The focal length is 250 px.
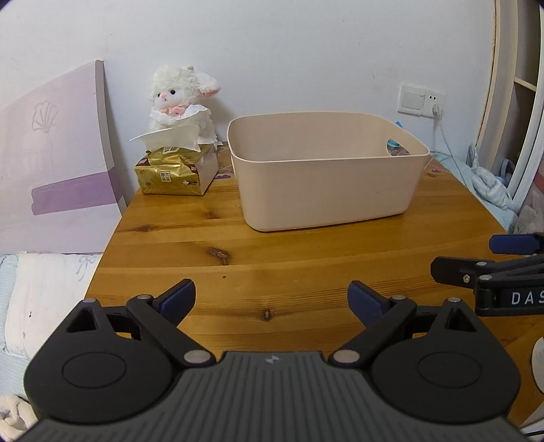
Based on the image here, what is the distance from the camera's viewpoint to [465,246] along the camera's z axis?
1.064 ft

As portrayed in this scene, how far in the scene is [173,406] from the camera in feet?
0.132

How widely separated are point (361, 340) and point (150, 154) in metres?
0.472

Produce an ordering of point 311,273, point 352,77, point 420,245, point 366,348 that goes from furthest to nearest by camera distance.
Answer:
point 352,77 > point 420,245 > point 311,273 > point 366,348

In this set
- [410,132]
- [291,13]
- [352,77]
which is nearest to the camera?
[291,13]

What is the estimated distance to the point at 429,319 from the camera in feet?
0.266

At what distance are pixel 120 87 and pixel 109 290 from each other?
20.18 inches

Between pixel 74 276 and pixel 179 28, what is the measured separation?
29.01 inches

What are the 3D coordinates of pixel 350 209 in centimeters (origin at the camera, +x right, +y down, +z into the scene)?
(10.7, -1.7, 34.1)

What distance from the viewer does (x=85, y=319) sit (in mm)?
72

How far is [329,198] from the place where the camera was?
320 millimetres

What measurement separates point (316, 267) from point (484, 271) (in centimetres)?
21.6

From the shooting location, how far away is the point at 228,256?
0.327 meters

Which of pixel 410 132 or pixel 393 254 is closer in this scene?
pixel 393 254

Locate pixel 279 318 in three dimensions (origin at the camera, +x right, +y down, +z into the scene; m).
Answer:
(0.007, 0.104, 0.257)

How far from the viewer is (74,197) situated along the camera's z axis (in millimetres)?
548

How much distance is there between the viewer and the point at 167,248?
1.113 ft

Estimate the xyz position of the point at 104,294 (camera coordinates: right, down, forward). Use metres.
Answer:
(-0.223, 0.097, 0.270)

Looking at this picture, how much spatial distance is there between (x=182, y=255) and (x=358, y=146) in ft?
1.295

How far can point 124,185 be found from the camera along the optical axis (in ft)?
2.162

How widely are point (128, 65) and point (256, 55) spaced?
0.322 m

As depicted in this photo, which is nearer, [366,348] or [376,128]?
[366,348]

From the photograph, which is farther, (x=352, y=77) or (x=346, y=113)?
(x=352, y=77)
